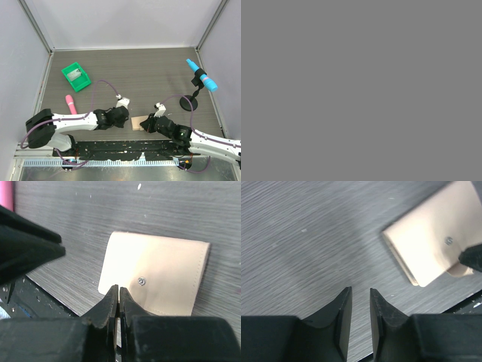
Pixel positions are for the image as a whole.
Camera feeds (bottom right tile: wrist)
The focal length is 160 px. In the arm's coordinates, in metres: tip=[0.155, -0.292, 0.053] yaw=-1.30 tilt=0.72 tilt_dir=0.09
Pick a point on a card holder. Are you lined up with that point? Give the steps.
Card holder: at (437, 245)
Spot straight below the gripper: (354, 282)
Gap right in the picture ≈ 0.086 m
Gap up in the picture ≈ 0.042 m
Picture right, in the arm's axes = (cos(yaw), sin(yaw)) = (cos(-1.30), sin(-1.30)) = (0.267, -0.964)
Picture up, in the arm's axes = (-sin(yaw), cos(yaw)) = (0.964, 0.267)
Move = gap right × picture right + gap up × picture up = 0.086 × (0.267, -0.964) + 0.042 × (0.964, 0.267) = (0.063, -0.072) m
Goal = tip + move = (0.155, -0.292) + (0.063, -0.072) = (0.218, -0.364) m
Length of the move = √(0.063² + (-0.072)²) = 0.096 m
Lined up (within 0.02 m)? 0.096 ≥ 0.02, so no
